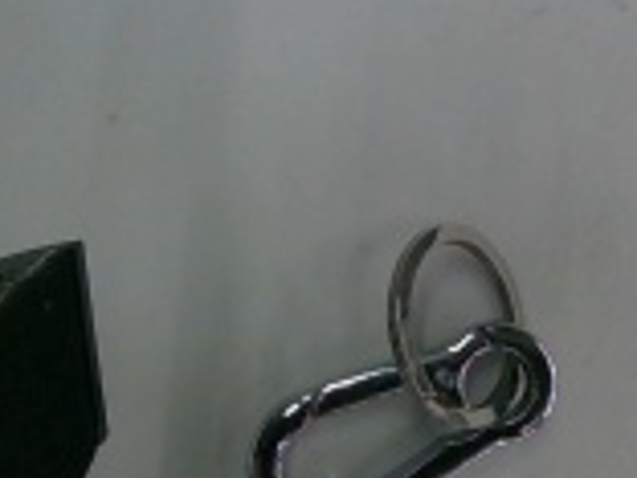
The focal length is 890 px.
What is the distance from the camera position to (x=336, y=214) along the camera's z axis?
0.143m

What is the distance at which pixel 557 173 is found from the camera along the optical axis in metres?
0.146

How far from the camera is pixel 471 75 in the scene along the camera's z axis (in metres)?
0.147

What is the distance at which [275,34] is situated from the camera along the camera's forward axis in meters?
0.147

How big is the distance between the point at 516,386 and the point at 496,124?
4.3 cm

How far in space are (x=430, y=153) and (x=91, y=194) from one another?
0.178ft

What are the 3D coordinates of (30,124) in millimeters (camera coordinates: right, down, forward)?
(-45, -18, 144)

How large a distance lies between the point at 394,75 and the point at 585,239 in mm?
42

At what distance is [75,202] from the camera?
0.142 m

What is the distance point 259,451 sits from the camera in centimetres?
13.7

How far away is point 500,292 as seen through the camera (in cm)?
14.3

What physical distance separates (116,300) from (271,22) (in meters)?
0.051

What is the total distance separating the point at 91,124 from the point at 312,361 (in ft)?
0.168

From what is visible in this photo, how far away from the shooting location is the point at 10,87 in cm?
14.5

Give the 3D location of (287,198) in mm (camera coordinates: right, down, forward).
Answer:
(-4, -7, 143)

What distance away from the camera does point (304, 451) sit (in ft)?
0.454

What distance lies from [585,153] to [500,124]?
0.050 feet

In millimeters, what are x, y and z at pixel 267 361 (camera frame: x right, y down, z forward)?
(-8, 19, 140)
